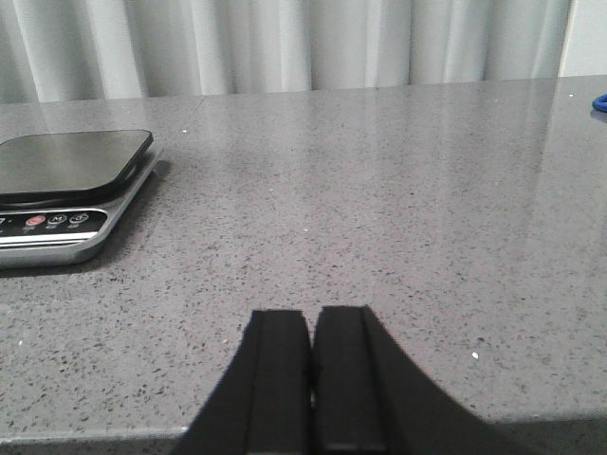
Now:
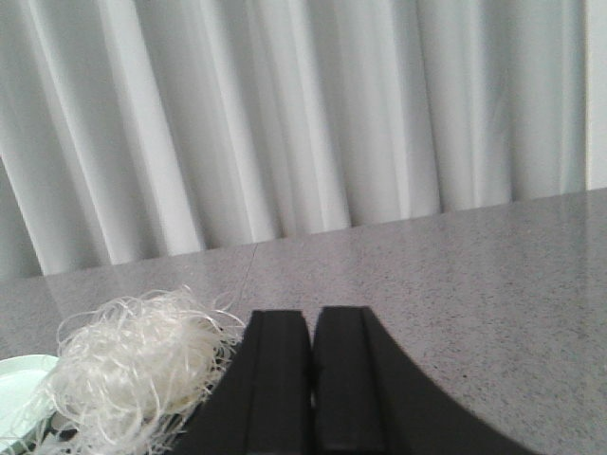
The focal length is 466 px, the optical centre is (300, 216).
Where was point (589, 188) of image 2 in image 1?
[561, 75]
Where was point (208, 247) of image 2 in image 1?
[150, 95]
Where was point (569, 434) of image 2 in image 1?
[516, 237]
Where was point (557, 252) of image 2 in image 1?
[522, 115]
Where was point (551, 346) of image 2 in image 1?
[506, 177]
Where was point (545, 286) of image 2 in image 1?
[506, 137]
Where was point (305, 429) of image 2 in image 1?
on the gripper
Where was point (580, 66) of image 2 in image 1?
out of view
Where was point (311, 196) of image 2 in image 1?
[271, 51]
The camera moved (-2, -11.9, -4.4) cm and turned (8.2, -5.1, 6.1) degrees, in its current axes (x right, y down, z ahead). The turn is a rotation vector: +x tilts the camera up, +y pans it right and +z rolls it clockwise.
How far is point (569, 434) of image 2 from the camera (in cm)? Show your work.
Same point in image 1: (516, 237)
Lens distortion: small
Without the rotation = (516, 237) rotated by (-8.2, 5.1, -6.1) degrees = (577, 280)
Parallax in y = 280 − 434 = -154 px
Pixels from centre = 280 − 216 = 64 px
Depth = (focal length × move down − pixels from centre × move ahead) ÷ parallax = (466 × (-11.9) − 64 × (-4.4)) ÷ (-154) = (-5545.4 − (-281.6)) ÷ (-154) = -5263.8 ÷ (-154) = 34.2 cm
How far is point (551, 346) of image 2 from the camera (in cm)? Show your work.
Same point in image 1: (506, 177)
Lens distortion: small
Without the rotation = (506, 177) rotated by (-8.2, 5.1, -6.1) degrees = (554, 219)
Parallax in y = 219 − 346 = -127 px
Pixels from centre = 219 − 216 = 3 px
Depth = (focal length × move down − pixels from centre × move ahead) ÷ parallax = (466 × (-11.9) − 3 × (-4.4)) ÷ (-127) = (-5545.4 − (-13.2)) ÷ (-127) = -5532.2 ÷ (-127) = 43.6 cm
